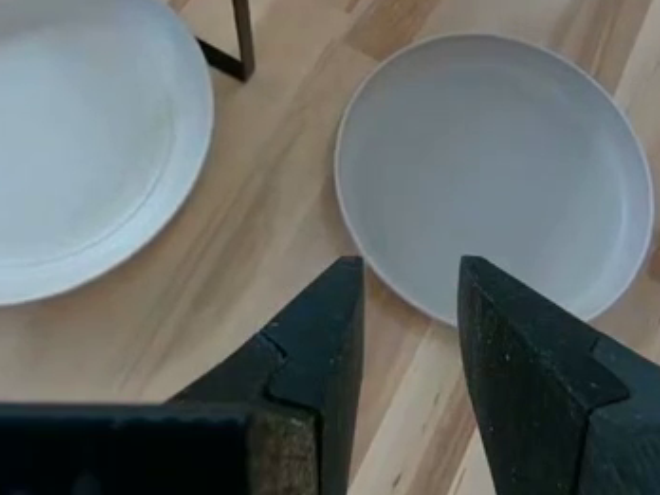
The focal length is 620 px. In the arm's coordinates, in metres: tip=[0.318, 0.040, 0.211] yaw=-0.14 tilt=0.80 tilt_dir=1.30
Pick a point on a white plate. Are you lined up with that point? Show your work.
White plate: at (2, 128)
Going straight down, the gripper lands at: (328, 403)
Offset right in the image ~ -0.186 m
Offset up in the image ~ 0.141 m
Image right, in the arm's axes = (cos(yaw), sin(yaw)) = (cos(-0.14), sin(-0.14)) = (0.990, -0.140)
Image up, in the arm's axes = (-sin(yaw), cos(yaw)) = (0.140, 0.990)
Move = offset right * image right + offset up * image up = -0.186 * (0.990, -0.140) + 0.141 * (0.140, 0.990) = (-0.164, 0.166) m
Goal = tip + move = (0.318, 0.040) + (-0.164, 0.166) = (0.154, 0.206) m
Distance to move = sqrt((-0.164)**2 + 0.166**2) = 0.233 m
Lined up (within 0.02 m)? 0.233 >= 0.02, so no
